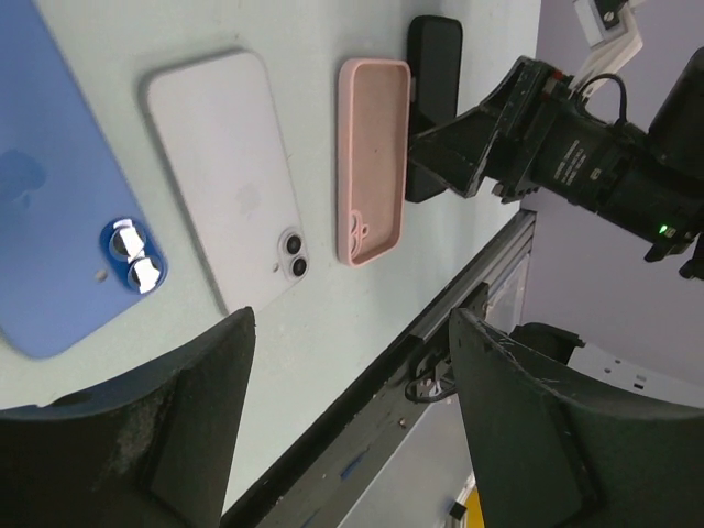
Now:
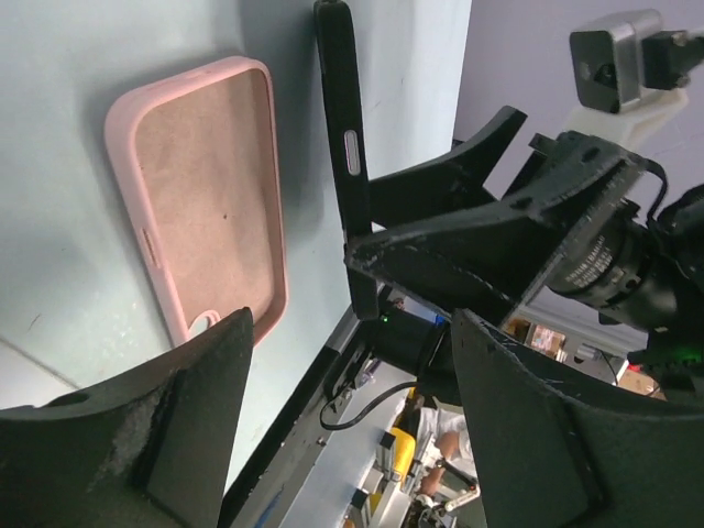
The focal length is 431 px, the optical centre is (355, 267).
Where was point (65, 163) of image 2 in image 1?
[324, 79]
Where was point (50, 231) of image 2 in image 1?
[311, 109]
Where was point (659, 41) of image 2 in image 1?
moved
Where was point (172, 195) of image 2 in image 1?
[357, 119]
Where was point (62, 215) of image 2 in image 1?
[316, 103]
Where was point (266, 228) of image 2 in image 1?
[394, 174]
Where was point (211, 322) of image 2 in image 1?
[357, 220]
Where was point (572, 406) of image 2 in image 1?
on the gripper
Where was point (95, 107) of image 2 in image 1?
[339, 60]
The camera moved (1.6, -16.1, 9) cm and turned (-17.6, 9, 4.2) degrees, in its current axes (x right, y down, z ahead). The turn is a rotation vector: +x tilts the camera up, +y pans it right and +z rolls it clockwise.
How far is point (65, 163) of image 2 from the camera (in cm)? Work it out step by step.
Same point in image 1: (324, 79)
Lens distortion: small
With the camera's turn undone = (324, 79) rotated by (17.6, -9, -4.2) degrees = (216, -113)
Disparity in y = -113 - 163 = -276 px
Pixels from centre = -113 - 267 = -380 px
Depth = (focal length * move down - pixels from centre * move ahead) / disparity = (431 * (-16.1) - (-380) * 9) / (-276) = (-6939.1 - (-3420)) / (-276) = -3519.1 / (-276) = 12.8 cm
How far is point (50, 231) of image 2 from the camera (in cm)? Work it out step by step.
Same point in image 1: (311, 109)
Lens distortion: small
With the camera's turn undone = (311, 109) rotated by (17.6, -9, -4.2) degrees = (205, -69)
Disparity in y = -69 - 231 = -300 px
Pixels from centre = -69 - 267 = -336 px
Depth = (focal length * move down - pixels from centre * move ahead) / disparity = (431 * (-16.1) - (-336) * 9) / (-300) = (-6939.1 - (-3024)) / (-300) = -3915.1 / (-300) = 13.1 cm
